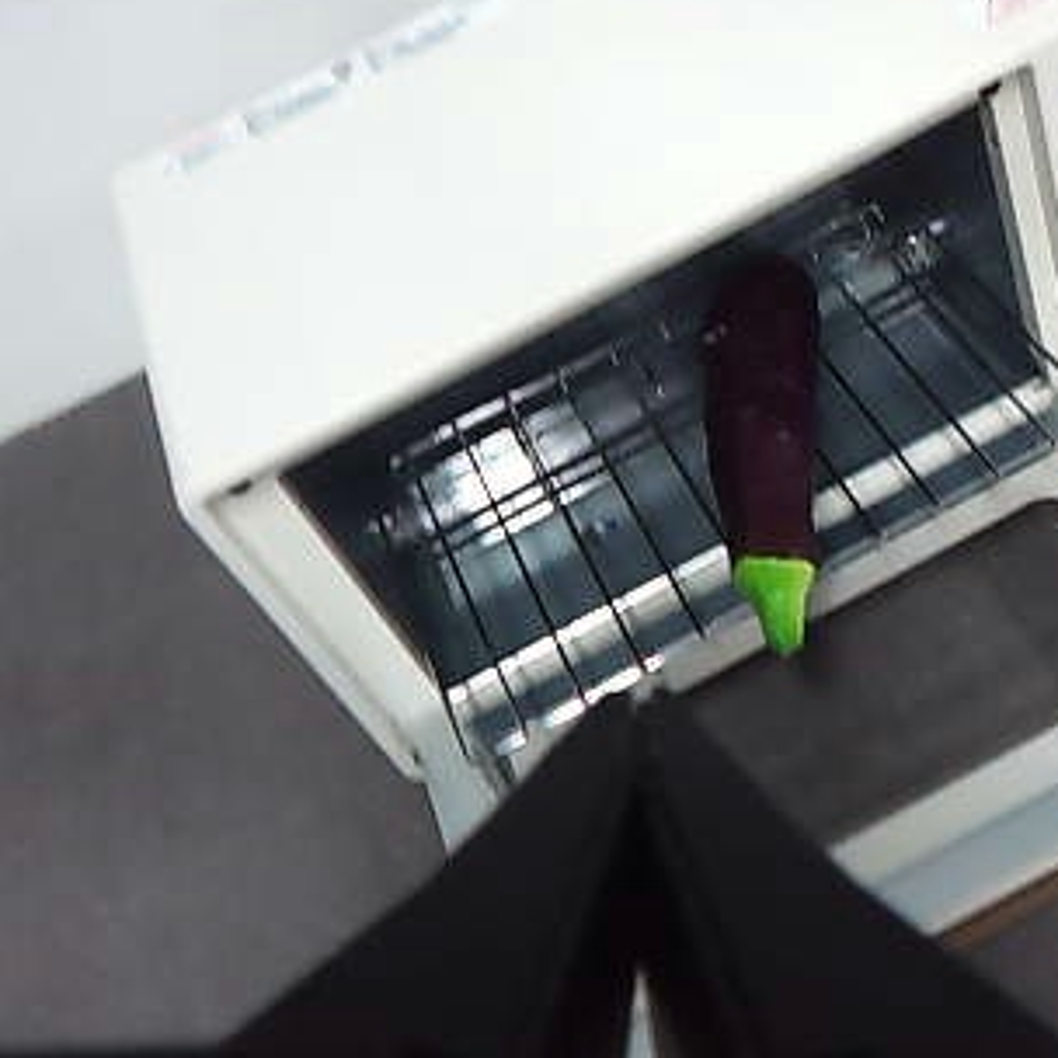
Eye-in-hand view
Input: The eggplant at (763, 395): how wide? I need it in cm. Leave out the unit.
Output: 3.7
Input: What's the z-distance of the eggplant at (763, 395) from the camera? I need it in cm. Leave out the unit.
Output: 55.1
